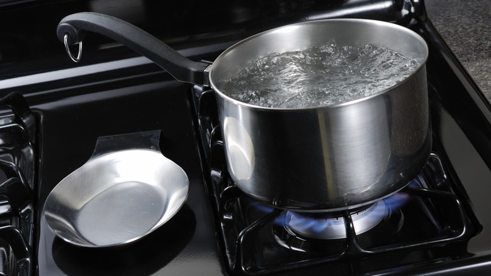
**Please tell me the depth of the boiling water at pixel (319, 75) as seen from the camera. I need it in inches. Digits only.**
29.7

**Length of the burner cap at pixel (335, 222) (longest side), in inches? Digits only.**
3.5

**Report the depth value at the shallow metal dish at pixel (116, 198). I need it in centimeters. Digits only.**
80.5

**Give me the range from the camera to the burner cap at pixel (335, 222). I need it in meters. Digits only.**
0.732

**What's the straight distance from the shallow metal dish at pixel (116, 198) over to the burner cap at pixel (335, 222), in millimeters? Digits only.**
214

